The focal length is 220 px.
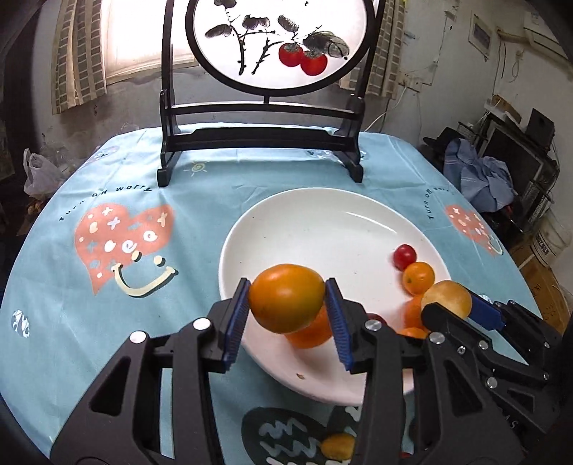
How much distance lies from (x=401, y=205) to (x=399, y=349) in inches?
12.84

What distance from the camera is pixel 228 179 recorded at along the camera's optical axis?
326 mm

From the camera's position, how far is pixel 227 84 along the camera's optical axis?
30.4 cm

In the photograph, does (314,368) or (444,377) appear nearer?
(444,377)

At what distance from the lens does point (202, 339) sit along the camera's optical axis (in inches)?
2.79

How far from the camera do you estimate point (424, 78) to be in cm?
82.9

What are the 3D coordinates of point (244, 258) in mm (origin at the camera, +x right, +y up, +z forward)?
(-41, -31, 212)

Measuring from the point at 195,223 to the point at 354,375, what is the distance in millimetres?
236

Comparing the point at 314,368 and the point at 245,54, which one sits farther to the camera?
the point at 245,54

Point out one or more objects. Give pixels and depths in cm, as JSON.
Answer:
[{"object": "light blue tablecloth", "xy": [107, 304], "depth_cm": 15.8}, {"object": "white plate", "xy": [322, 222], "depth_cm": 27.7}, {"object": "orange-yellow tomato", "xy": [285, 297], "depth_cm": 9.7}, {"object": "larger orange fruit", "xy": [315, 329], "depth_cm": 14.8}, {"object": "round persimmon painting", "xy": [279, 39], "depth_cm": 25.3}]

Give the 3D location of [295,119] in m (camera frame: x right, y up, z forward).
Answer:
(0.042, 0.503, 0.947)

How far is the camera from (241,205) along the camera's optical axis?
0.288 metres

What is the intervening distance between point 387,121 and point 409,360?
1.214m

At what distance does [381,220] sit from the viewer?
0.282 m

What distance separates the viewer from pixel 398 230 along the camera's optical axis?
0.272 m

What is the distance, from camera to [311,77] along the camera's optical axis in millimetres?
297

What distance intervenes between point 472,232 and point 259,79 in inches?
18.43

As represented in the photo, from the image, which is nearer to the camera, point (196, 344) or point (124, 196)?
point (196, 344)
